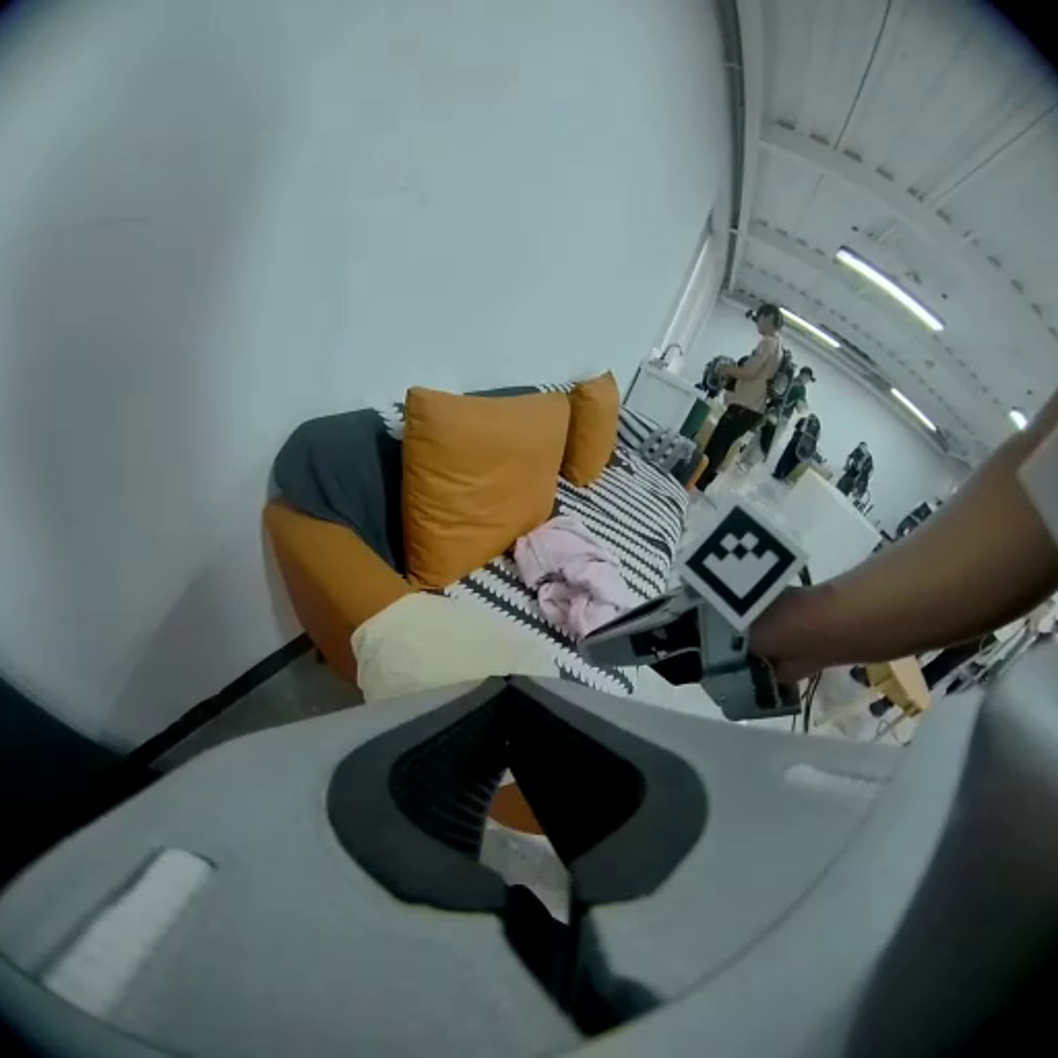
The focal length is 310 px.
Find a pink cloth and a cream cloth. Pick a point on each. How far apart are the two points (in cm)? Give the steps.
Pink cloth: at (569, 571), depth ≈ 60.2 cm
Cream cloth: at (445, 645), depth ≈ 32.4 cm
Gap across the image ≈ 19.0 cm
Depth gap = 60.2 - 32.4 = 27.8 cm
Straight-line distance = sqrt(gap across the image^2 + depth gap^2) = sqrt(19.0^2 + 27.8^2) = 33.7 cm
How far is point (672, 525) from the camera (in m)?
1.079
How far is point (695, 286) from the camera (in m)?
2.884
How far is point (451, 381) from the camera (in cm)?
67.3
